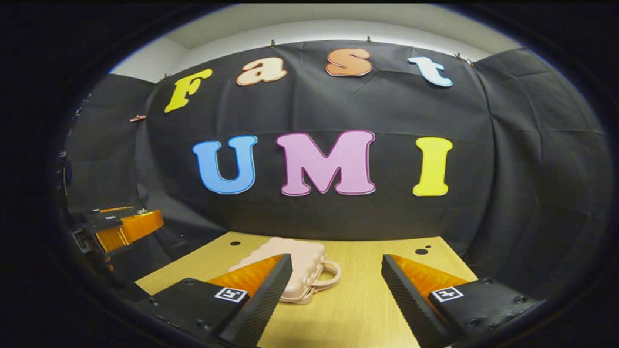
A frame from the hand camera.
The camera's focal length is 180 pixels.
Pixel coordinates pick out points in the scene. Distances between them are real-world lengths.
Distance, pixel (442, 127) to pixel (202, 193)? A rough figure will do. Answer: about 116 centimeters
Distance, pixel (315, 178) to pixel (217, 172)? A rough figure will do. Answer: about 47 centimeters
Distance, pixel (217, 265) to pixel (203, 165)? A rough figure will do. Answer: about 51 centimeters
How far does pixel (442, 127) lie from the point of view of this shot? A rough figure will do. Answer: about 55 centimeters
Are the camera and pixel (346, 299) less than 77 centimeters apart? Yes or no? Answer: yes
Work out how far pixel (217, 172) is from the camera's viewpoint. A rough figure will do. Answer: about 76 centimeters
